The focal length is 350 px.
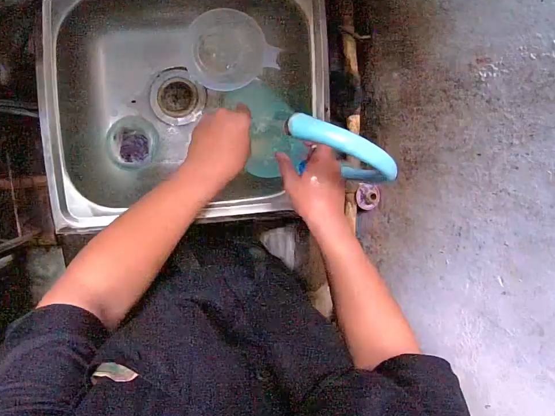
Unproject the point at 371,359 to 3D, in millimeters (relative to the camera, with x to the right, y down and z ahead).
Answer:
(120, 180, 389)

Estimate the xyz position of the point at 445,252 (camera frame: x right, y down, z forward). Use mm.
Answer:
(251, 67, 478)

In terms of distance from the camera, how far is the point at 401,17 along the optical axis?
0.498m

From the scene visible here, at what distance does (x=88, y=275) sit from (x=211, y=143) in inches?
8.49

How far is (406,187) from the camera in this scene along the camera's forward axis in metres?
0.562

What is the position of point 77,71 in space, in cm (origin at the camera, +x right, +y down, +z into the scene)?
(-33.7, -23.8, 50.6)

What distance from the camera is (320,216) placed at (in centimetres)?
46.2

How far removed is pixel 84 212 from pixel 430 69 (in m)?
0.593

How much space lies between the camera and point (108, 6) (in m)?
0.462

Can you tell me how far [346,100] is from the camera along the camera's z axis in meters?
0.612

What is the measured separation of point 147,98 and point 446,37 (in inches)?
20.75

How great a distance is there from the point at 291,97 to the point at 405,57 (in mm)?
215

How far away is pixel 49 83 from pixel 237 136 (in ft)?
1.048

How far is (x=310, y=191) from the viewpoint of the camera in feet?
1.555

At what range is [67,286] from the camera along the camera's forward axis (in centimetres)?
29.1

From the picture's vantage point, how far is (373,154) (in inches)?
15.14

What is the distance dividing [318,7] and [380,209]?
37.9 centimetres

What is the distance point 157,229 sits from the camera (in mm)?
374
